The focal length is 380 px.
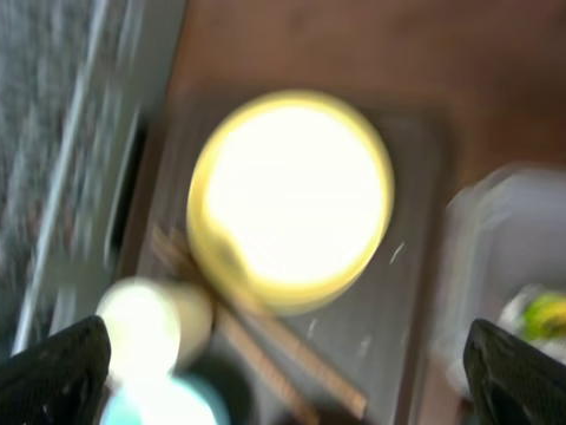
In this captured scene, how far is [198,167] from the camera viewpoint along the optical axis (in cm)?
36.9

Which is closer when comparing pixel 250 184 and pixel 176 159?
pixel 250 184

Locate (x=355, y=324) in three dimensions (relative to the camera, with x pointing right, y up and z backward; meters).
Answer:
(0.063, -0.097, -0.333)

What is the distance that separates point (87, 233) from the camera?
0.352 meters

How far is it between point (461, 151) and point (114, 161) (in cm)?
31.8

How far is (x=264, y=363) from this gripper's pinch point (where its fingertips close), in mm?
275

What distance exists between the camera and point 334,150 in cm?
35.0

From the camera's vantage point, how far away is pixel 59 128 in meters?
0.423

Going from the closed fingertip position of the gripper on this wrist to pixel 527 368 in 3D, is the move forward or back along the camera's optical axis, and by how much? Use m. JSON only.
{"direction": "back", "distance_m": 0.024}

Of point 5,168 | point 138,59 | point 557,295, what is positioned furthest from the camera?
point 5,168

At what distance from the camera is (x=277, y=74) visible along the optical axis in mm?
384

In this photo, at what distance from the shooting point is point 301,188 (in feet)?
1.171

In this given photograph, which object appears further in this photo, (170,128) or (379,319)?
(170,128)

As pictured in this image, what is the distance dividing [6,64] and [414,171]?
48.6cm

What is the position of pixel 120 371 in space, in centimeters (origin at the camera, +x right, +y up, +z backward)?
(-12.7, -12.4, -29.8)

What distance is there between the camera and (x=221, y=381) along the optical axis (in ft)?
1.176

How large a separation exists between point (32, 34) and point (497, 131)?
0.519 m

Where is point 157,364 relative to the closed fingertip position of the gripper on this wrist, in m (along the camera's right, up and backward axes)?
(-0.095, -0.081, -0.196)

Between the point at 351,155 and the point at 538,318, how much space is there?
0.189 meters

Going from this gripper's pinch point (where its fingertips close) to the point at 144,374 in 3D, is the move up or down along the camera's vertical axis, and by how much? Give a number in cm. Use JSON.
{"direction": "down", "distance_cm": 8.9}

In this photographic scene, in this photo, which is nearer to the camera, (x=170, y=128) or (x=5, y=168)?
(x=170, y=128)

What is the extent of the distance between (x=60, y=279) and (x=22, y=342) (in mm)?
56

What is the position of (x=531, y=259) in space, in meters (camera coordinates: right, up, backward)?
(0.196, -0.037, -0.300)

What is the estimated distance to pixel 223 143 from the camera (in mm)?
370

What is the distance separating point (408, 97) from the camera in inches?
13.65

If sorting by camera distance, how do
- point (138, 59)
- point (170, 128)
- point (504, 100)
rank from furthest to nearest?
point (170, 128) > point (138, 59) > point (504, 100)

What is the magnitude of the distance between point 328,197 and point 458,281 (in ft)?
0.422
